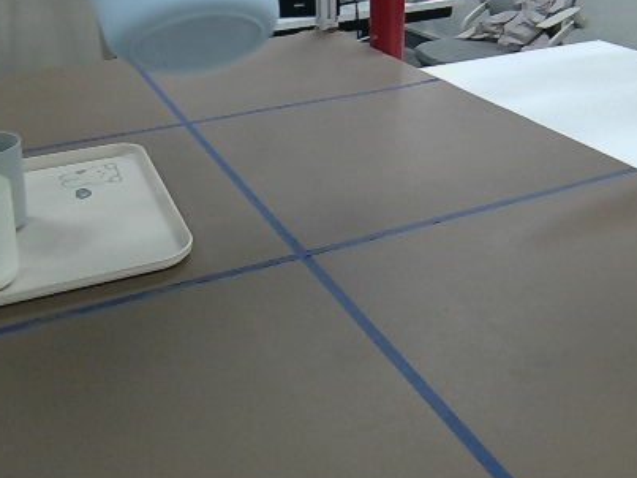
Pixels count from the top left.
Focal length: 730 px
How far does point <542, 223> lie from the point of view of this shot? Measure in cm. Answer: 73.4 centimetres
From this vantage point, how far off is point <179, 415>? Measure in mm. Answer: 492 millimetres
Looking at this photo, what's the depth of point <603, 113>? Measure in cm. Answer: 119.9 centimetres
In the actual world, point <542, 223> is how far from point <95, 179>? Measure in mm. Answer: 523 millimetres
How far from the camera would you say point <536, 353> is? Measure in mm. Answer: 536 millimetres
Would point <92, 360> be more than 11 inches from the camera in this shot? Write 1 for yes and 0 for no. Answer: 1
